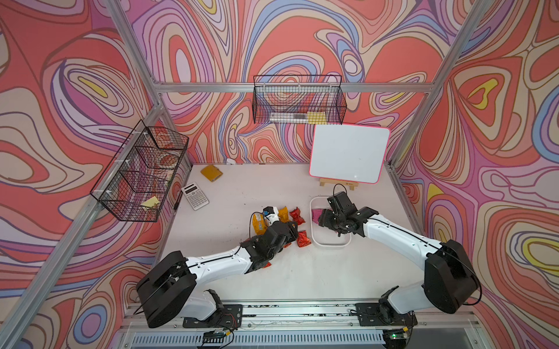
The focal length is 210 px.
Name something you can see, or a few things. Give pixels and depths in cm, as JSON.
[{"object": "yellow square pad", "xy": [212, 173], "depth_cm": 118.0}, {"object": "green circuit board", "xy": [216, 336], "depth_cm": 71.1}, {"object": "yellow note in left basket", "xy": [152, 202], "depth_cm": 72.5}, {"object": "grey calculator", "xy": [194, 195], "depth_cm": 106.8}, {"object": "pink framed whiteboard", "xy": [349, 153], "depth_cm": 102.7}, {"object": "yellow sticky notes", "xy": [314, 117], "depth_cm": 83.6}]
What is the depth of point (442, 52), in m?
0.825
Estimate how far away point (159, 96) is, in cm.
91.9
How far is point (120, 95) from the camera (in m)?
0.745
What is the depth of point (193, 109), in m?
1.006
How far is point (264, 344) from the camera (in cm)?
70.2
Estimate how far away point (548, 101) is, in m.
0.534
